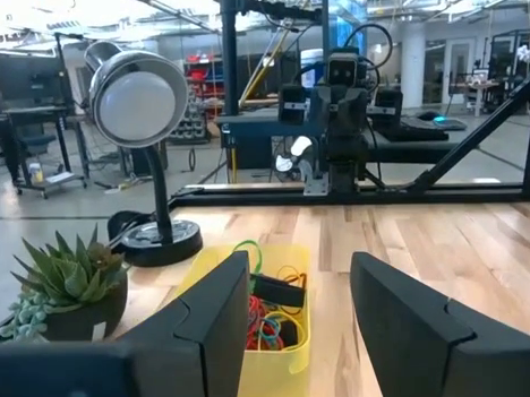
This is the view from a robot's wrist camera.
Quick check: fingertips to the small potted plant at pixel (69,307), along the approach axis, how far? About 19.2cm along the axis.
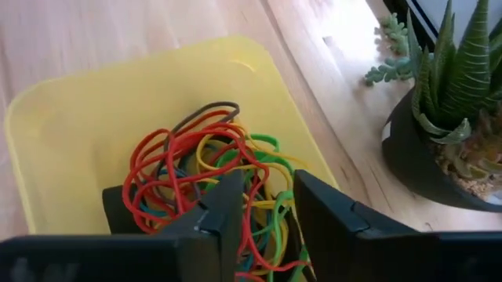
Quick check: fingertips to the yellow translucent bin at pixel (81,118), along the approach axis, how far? About 7.4cm along the axis.
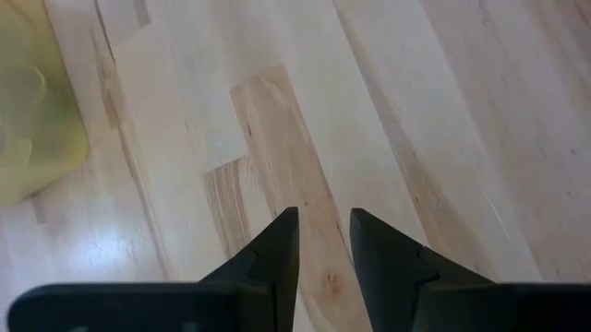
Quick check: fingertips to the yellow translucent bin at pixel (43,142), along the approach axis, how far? About 10.9cm along the axis.
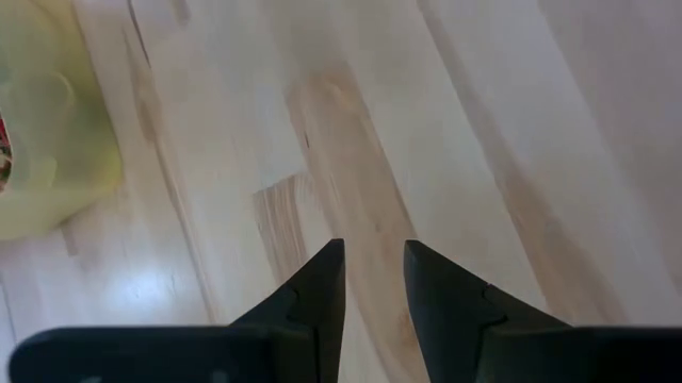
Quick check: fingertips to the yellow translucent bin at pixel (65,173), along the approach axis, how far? About 10.2cm along the axis.
